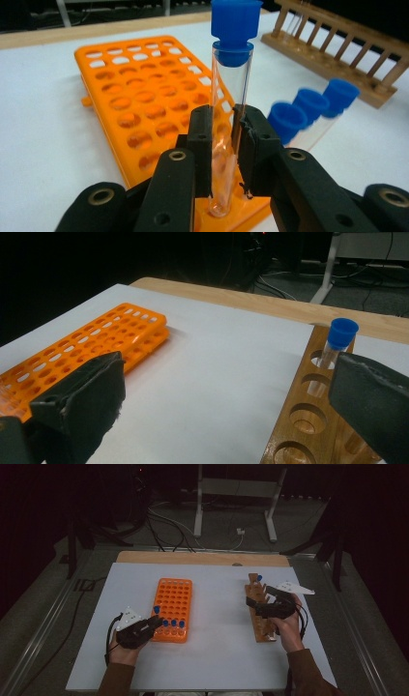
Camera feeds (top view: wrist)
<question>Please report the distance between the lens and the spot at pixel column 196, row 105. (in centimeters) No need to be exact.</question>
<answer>19 cm</answer>
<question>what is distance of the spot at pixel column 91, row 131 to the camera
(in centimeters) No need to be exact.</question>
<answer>21 cm</answer>
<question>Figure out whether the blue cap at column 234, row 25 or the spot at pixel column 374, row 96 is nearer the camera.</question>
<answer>the blue cap at column 234, row 25</answer>
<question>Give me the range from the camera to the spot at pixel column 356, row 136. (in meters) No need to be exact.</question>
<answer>0.27 m</answer>
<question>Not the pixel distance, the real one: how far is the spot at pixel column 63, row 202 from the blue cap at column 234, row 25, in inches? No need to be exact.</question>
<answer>7 in</answer>
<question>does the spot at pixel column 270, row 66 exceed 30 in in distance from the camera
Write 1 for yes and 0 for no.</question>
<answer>0</answer>
